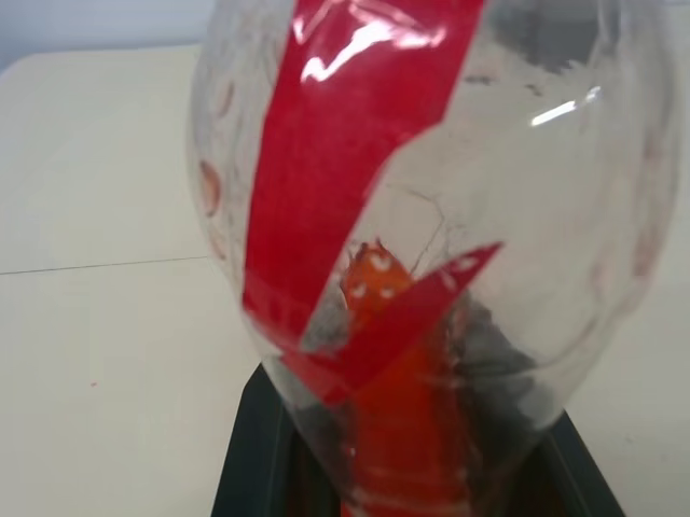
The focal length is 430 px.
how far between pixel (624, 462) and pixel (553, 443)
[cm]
8.1 centimetres

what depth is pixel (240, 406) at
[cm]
6.6 centimetres

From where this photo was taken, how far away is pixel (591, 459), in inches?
2.5 inches

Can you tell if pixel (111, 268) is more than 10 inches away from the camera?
no

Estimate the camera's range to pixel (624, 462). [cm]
12.1 centimetres

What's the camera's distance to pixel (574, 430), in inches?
2.7 inches

